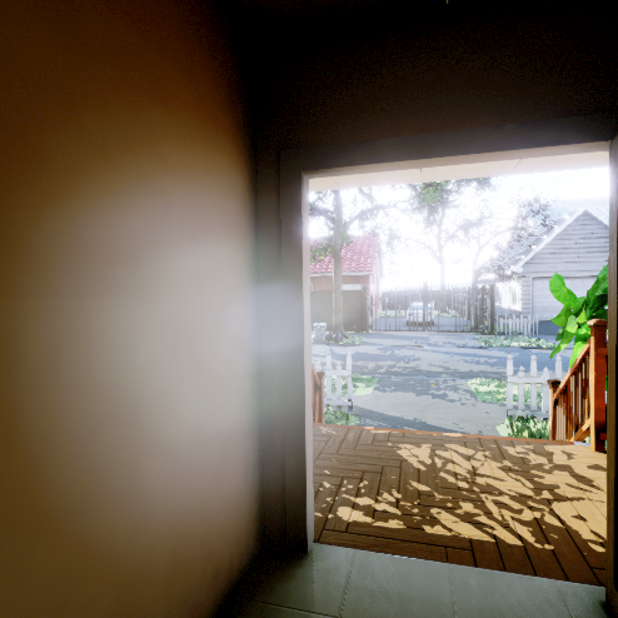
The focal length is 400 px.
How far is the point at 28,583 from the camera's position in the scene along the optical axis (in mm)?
909

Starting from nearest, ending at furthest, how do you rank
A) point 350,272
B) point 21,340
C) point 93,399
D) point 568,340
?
point 21,340, point 93,399, point 568,340, point 350,272

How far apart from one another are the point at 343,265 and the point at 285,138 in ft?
88.8

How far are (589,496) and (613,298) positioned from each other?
1858mm

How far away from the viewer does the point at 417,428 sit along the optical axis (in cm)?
675

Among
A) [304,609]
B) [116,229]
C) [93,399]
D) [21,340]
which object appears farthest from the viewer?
[304,609]

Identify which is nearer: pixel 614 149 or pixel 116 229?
pixel 116 229

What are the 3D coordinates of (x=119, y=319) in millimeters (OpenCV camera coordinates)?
(-565, 32, 1189)

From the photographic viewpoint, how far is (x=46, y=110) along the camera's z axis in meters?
0.96

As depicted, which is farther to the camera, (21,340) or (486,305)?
(486,305)

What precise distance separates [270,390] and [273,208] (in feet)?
3.36

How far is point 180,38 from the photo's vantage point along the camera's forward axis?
4.94ft

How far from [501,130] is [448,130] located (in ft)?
0.78

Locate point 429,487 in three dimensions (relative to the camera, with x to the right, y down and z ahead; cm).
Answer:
(89, 133, 299)

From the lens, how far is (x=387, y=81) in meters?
2.03

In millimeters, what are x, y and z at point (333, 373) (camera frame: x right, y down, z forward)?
(464, 1247, 7760)

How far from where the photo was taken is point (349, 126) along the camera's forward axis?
2.09 metres

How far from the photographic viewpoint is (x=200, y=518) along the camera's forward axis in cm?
163

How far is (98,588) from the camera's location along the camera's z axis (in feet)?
3.63

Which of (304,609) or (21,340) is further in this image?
(304,609)

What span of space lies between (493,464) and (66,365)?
3390mm

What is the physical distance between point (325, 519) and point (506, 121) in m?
2.48

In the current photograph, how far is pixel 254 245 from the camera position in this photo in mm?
2184
